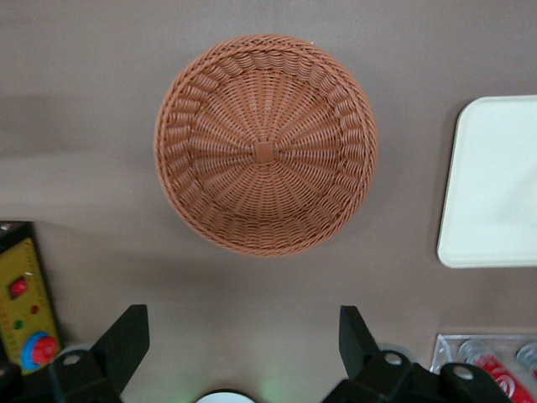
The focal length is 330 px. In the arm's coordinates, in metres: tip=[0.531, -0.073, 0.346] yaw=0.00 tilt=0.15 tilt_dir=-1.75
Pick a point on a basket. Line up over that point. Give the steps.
Basket: at (265, 132)
Where the gripper would land: (266, 171)
Error right in the picture ≈ -0.001 m
Error up in the picture ≈ 0.056 m
Picture right, in the arm's axes = (cos(yaw), sin(yaw)) = (cos(0.00), sin(0.00)) = (1.000, 0.000)
Picture up, in the arm's axes = (-sin(yaw), cos(yaw)) = (0.000, 1.000)
Move = error right * picture right + error up * picture up = -0.001 * (1.000, 0.000) + 0.056 * (0.000, 1.000) = (-0.001, 0.056) m
Target = tip + move = (0.531, -0.073) + (-0.001, 0.056) = (0.530, -0.017) m
Distance to move = sqrt((-0.001)^2 + 0.056^2) = 0.056 m
Lined up already (within 0.02 m)? 0.056 >= 0.02, so no
